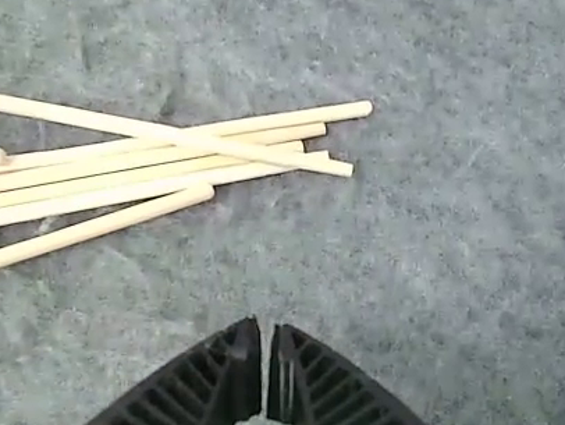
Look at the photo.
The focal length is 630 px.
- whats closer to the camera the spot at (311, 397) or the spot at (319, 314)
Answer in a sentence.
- Looking at the spot at (311, 397) and the spot at (319, 314), the camera sits closer to the spot at (311, 397).
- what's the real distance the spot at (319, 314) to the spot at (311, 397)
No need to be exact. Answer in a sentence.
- The spot at (319, 314) and the spot at (311, 397) sit about 9cm from each other.
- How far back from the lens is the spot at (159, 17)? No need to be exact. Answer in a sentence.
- In camera coordinates, the spot at (159, 17) has a depth of 23cm.
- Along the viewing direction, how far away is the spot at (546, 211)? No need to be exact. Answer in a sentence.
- The range from the camera to the spot at (546, 211) is 21cm.
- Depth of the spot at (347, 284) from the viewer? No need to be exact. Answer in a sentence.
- The estimated depth of the spot at (347, 284) from the camera is 20cm.
